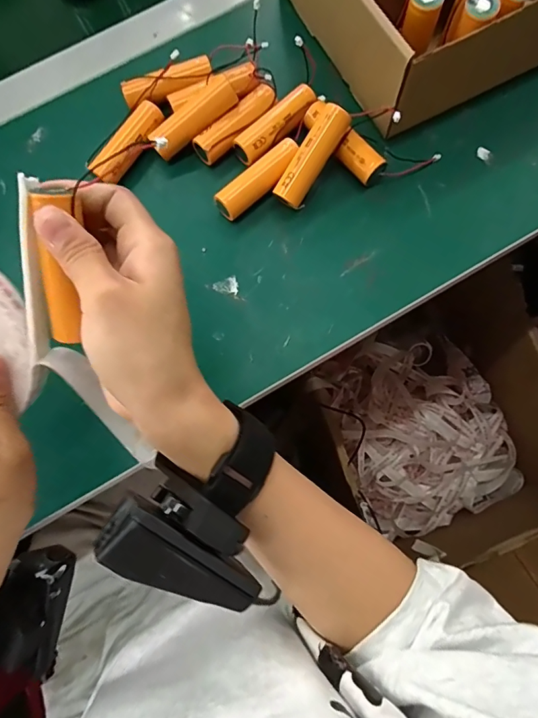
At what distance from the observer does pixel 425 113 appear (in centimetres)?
34.1

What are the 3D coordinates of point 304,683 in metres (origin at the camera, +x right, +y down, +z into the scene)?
(0.017, 0.155, 0.211)

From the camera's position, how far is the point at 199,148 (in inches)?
13.30

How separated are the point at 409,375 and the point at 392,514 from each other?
0.267 m

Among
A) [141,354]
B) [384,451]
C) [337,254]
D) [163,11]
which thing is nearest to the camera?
[141,354]

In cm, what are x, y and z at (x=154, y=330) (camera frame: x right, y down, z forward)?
(-4.7, -1.2, 18.3)

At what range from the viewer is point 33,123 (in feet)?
1.185

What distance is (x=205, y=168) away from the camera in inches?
13.72

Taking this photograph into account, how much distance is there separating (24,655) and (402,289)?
32.7cm

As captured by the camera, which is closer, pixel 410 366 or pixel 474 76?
pixel 474 76

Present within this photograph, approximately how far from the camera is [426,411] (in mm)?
852

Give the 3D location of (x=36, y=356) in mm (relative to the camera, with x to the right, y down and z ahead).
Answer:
(-118, -1, 225)

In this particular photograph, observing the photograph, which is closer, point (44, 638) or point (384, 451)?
point (44, 638)

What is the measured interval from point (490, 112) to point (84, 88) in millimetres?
331

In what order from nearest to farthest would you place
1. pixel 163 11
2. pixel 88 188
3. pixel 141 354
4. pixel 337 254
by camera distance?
pixel 141 354 < pixel 88 188 < pixel 337 254 < pixel 163 11

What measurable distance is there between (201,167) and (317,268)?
12.3 cm

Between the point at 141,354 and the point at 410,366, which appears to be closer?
the point at 141,354

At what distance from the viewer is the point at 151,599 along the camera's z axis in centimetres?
38.1

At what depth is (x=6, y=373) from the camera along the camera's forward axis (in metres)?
0.220

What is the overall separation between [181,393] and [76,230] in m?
0.084

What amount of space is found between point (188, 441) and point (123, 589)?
27.4cm

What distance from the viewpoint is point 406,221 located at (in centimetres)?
33.0

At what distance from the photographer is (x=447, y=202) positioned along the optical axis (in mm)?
332
